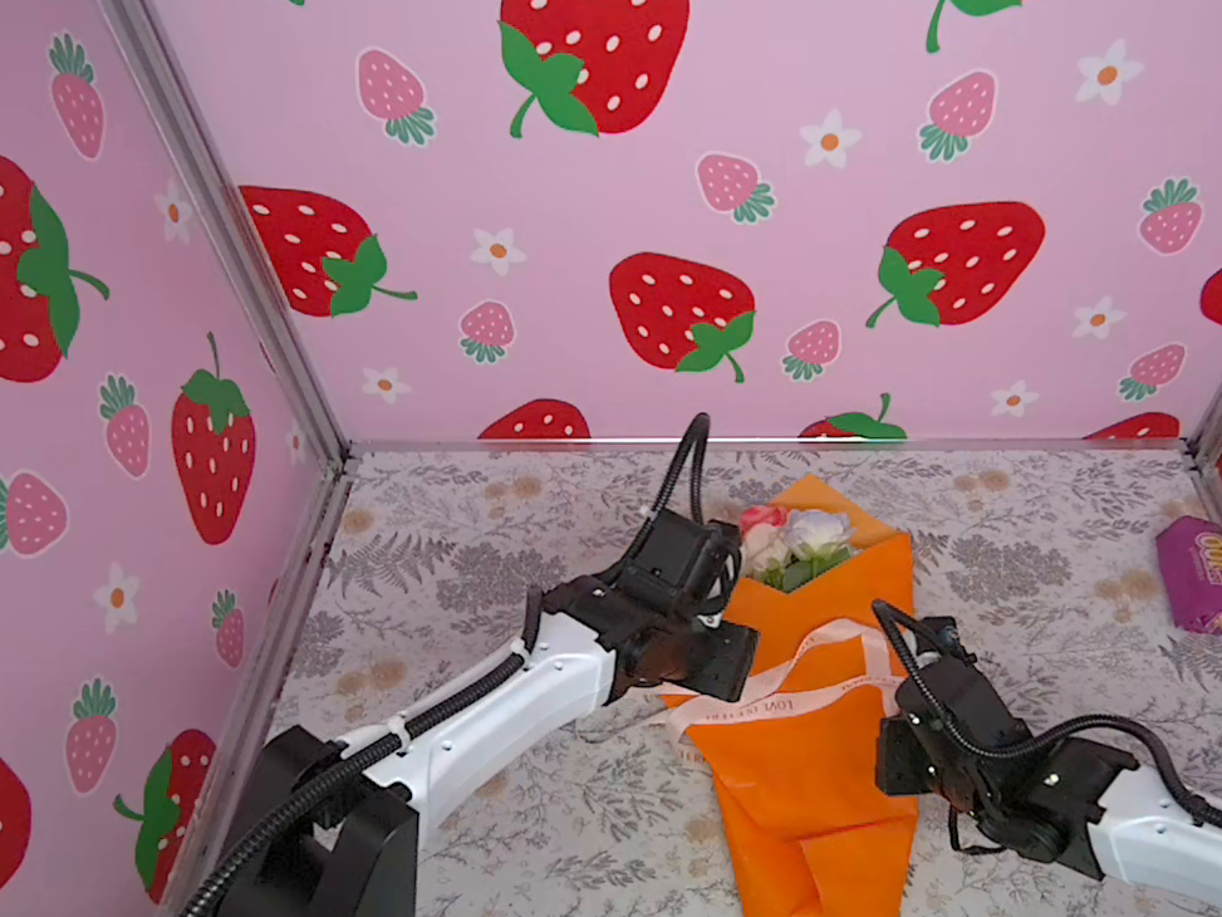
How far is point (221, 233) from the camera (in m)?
0.986
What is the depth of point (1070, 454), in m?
1.239
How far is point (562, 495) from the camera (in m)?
1.191
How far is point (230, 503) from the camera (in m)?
1.033
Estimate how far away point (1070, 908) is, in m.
0.858
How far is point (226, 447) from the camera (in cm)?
102.5
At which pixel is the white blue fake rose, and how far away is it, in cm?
(818, 529), 103.8 cm
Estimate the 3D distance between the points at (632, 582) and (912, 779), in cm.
29.5
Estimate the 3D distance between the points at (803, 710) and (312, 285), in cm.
75.4
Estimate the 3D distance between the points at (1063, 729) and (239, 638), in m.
0.894
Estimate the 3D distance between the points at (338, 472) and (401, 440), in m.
0.094
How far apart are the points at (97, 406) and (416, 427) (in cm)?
46.1
